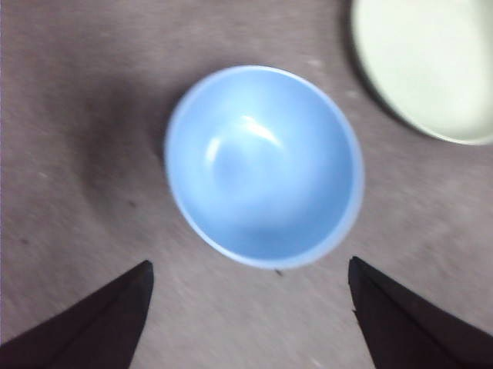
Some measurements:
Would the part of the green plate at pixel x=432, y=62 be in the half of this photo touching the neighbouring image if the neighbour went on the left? no
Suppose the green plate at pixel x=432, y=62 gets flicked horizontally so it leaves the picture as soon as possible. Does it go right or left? right
